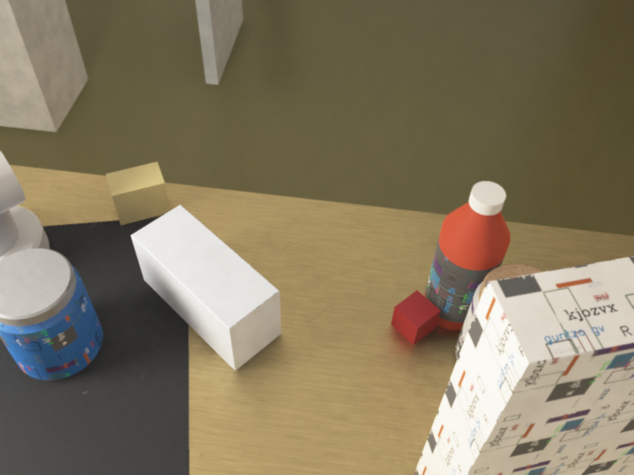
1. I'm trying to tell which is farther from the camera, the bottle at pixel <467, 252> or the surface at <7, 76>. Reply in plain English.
That would be the surface at <7, 76>.
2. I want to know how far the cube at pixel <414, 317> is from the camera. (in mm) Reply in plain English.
Somewhere near 660 millimeters.
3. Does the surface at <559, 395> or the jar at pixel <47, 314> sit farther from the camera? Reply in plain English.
the jar at pixel <47, 314>
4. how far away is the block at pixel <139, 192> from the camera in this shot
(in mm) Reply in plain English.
Around 746 millimeters.
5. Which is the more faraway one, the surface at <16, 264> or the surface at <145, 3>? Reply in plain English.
Looks like the surface at <145, 3>.
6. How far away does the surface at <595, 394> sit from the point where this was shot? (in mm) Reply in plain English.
The surface at <595, 394> sits about 385 millimeters away.
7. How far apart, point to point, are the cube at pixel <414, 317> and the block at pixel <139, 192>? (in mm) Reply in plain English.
I get 342 millimeters.
